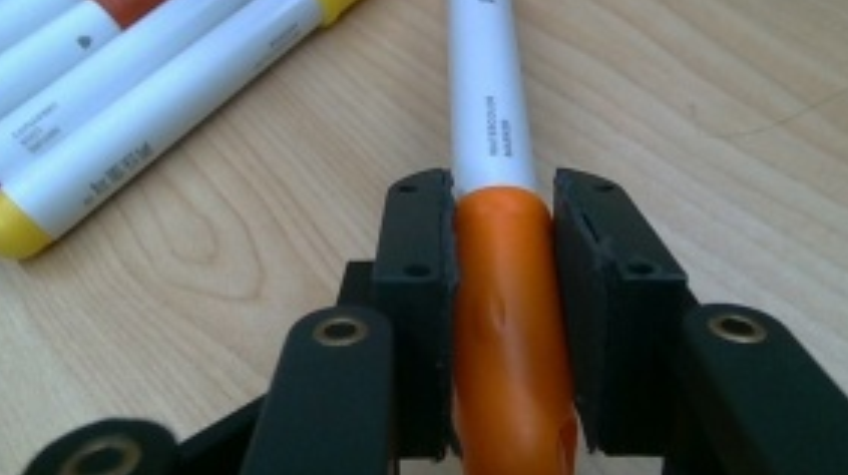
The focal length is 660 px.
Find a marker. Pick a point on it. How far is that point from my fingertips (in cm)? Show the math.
Where the fingertips would meet: pixel (498, 216), depth ≈ 11.2 cm
Marker: pixel (37, 205), depth ≈ 13.3 cm
Forward = object depth − fingertip depth = 13.3 − 11.2 = 2.1 cm
Right of the fingertips ≈ -9.3 cm
Down from the fingertips ≈ -0.1 cm
Total distance = √(forward² + right² + down²) = √(2.1² + (-9.3)² + (-0.1)²) = 9.5 cm
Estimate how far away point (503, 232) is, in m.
0.094
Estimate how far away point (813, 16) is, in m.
0.174
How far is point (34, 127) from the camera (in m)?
0.142
